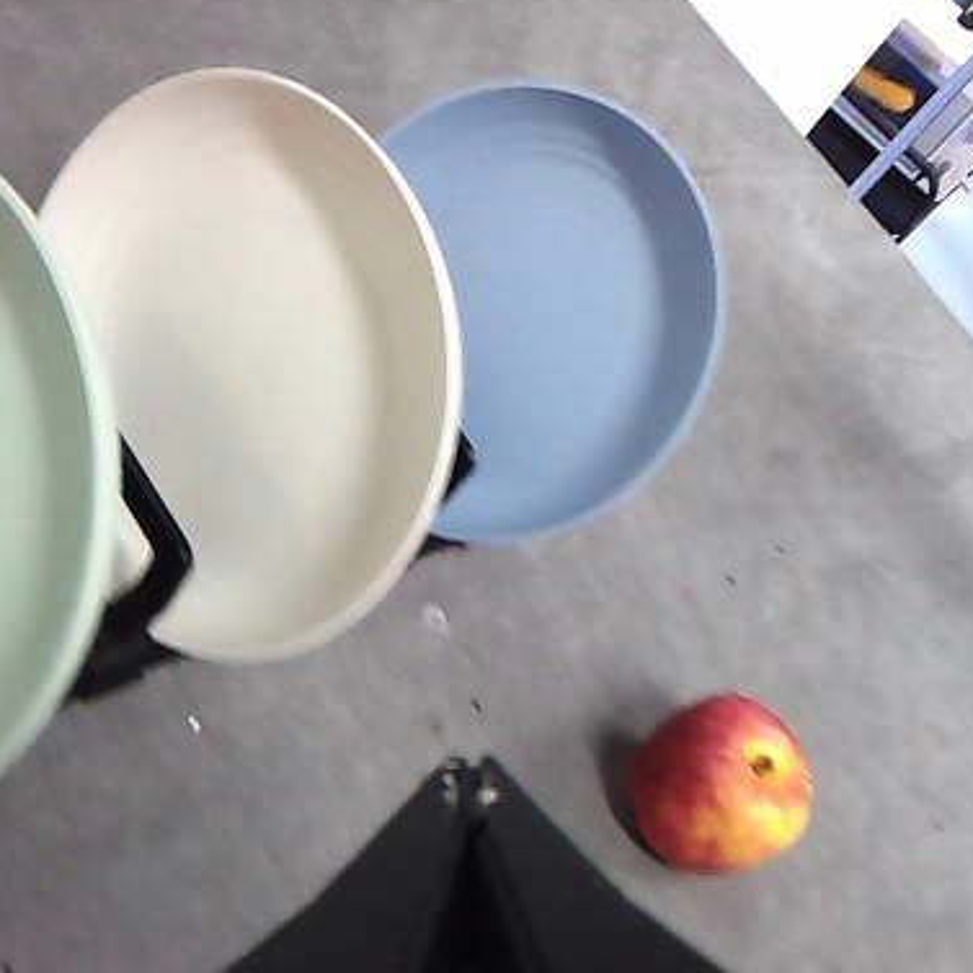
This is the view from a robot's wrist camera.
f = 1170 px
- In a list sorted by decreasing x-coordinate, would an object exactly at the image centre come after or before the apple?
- after
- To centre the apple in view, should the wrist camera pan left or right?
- right
